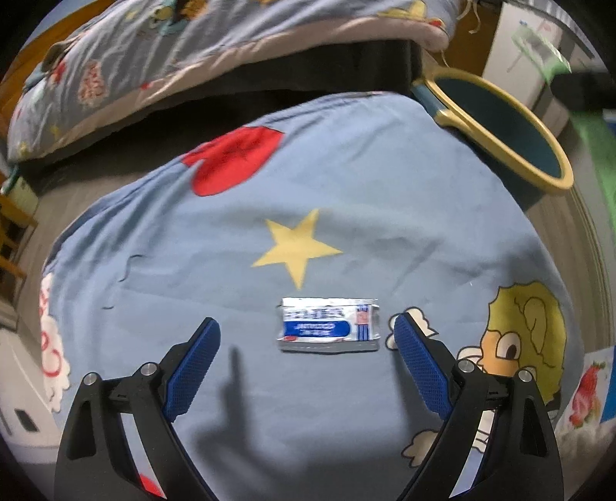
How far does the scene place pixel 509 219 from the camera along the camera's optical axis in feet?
0.506

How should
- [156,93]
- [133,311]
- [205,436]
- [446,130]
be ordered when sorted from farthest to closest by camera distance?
[156,93] > [446,130] > [133,311] > [205,436]

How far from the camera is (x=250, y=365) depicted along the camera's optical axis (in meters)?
0.126

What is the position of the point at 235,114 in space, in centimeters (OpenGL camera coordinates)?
(-21.6, 41.4, -59.1)

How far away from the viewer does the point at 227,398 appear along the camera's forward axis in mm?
117

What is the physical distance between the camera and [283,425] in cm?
11.0

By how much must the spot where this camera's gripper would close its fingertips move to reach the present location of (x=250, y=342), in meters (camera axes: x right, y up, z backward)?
(-0.034, -0.017, -0.001)

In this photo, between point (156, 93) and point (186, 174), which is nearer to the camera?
point (186, 174)

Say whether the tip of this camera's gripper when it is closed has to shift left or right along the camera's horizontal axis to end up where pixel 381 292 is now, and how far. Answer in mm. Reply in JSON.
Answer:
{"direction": "right", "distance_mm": 45}

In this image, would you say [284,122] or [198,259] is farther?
[284,122]

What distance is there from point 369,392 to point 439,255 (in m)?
0.100

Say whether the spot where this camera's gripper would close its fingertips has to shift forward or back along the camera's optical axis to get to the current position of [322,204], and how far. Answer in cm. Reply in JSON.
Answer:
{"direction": "forward", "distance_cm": 3.3}

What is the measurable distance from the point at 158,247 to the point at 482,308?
24.1 centimetres

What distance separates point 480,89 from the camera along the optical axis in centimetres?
25.0

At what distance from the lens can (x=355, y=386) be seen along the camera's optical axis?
11.9 centimetres

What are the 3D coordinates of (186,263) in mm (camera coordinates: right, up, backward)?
(-86, -6, -151)

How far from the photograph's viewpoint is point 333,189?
170 millimetres

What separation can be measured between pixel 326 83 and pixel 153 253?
417 mm

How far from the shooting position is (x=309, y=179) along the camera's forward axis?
17.5 centimetres

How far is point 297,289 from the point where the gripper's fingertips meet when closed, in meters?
0.020

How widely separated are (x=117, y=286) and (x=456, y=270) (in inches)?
10.07

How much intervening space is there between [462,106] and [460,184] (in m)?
0.270

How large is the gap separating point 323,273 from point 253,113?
63.2cm

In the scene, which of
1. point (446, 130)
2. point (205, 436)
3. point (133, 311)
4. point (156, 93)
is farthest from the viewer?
point (156, 93)

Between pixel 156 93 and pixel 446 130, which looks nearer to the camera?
pixel 446 130

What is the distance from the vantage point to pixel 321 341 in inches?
4.82

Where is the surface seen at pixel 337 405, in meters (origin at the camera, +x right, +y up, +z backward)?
(0.017, -0.085, -0.114)
